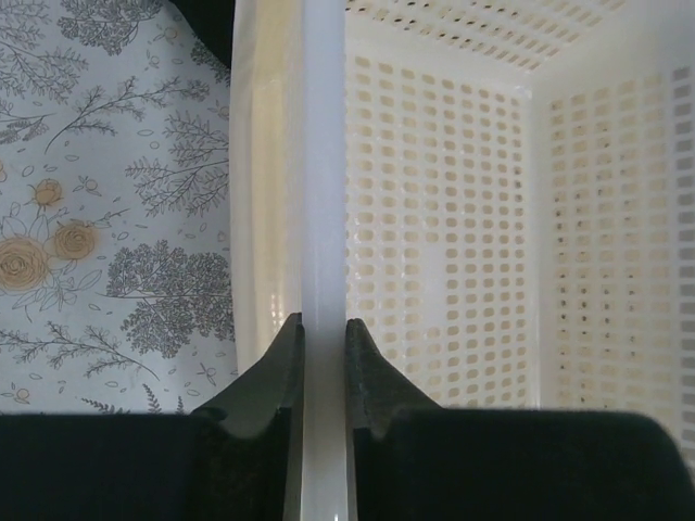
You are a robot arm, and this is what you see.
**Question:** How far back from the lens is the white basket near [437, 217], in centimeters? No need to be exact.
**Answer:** about 30 cm

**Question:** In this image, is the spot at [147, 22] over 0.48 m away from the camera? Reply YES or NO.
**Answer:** NO

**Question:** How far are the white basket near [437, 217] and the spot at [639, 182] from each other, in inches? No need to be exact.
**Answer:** about 5 in

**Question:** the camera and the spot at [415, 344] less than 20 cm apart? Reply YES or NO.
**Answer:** NO

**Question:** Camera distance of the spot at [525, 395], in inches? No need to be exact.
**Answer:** about 13 in

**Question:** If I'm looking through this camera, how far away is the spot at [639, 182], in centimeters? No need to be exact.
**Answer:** about 29 cm

